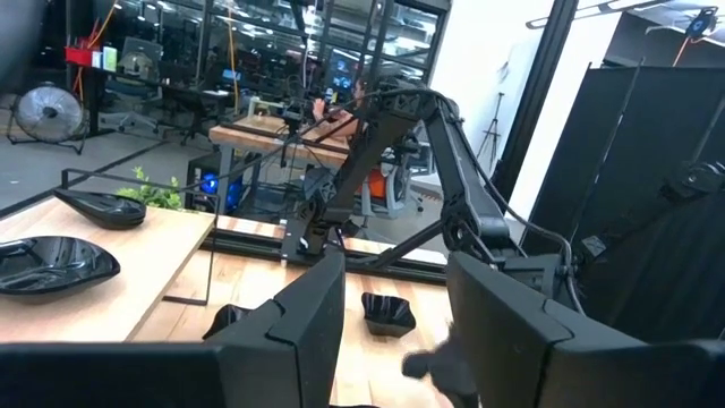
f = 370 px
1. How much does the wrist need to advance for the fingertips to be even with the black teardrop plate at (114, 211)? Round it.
Approximately 30 cm
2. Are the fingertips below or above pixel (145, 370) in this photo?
Above
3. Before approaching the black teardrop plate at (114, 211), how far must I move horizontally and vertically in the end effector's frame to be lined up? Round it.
Left 30 cm / down 9 cm
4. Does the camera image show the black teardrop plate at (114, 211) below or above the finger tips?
Above
